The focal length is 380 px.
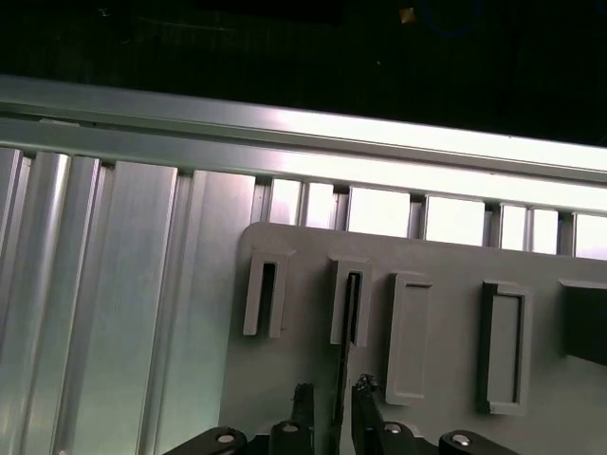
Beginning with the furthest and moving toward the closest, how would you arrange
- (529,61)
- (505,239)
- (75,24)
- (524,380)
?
(529,61), (75,24), (505,239), (524,380)

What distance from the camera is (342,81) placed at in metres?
1.028

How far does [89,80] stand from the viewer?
0.993 metres

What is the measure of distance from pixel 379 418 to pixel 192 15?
115.6cm

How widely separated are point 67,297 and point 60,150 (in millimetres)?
73

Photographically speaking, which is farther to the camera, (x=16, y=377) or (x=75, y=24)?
(x=75, y=24)

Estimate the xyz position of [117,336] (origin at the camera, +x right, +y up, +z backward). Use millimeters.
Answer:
(-90, -50, -181)

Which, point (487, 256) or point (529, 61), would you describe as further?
point (529, 61)

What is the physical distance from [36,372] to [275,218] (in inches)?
5.38

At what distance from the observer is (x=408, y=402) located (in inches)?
6.62

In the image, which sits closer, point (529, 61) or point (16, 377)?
point (16, 377)

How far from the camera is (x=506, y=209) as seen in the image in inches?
7.66

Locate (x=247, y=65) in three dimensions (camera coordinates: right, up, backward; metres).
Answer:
(-0.149, 0.452, -1.014)

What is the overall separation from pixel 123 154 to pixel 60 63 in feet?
3.479

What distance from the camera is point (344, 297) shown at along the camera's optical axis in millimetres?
162

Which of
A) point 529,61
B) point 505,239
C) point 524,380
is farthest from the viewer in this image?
point 529,61

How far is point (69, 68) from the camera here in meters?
0.991

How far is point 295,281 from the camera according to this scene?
18.1 centimetres

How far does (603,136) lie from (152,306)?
1.334 meters

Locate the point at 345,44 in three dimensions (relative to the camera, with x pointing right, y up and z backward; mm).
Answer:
(121, 524, -1038)

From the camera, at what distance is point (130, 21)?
100.5cm

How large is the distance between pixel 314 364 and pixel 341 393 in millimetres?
19

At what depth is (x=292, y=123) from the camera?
19.1cm
